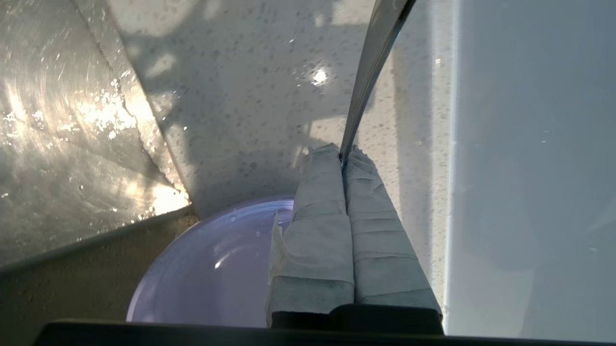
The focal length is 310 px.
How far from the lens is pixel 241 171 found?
0.212 meters

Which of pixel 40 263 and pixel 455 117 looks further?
pixel 40 263

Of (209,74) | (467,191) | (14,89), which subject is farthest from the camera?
(14,89)

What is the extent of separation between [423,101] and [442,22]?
4.7 cm

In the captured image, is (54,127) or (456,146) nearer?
(456,146)

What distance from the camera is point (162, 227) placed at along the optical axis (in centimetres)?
42.3

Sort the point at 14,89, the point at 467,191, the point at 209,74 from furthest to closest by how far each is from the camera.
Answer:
the point at 14,89, the point at 467,191, the point at 209,74

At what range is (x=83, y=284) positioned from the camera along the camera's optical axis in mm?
368

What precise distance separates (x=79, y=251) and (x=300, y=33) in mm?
407

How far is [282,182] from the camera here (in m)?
0.223

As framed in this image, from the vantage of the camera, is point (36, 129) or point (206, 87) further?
point (36, 129)

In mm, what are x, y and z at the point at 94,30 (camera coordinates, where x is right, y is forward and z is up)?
(-228, 330, 153)

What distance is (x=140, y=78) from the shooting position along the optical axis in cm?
17.2

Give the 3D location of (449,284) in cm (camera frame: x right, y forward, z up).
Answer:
(12.2, 26.7, -9.7)

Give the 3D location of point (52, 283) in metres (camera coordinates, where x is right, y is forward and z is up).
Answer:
(-0.309, 0.373, -0.134)

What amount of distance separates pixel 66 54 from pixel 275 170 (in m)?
0.290

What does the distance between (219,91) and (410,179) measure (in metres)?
0.155

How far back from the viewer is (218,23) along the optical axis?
0.574 ft

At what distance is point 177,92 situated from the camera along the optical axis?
18.2 centimetres

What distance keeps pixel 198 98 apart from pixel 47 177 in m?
0.309

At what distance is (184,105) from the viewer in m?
0.185

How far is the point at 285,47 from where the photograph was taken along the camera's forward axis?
0.192m
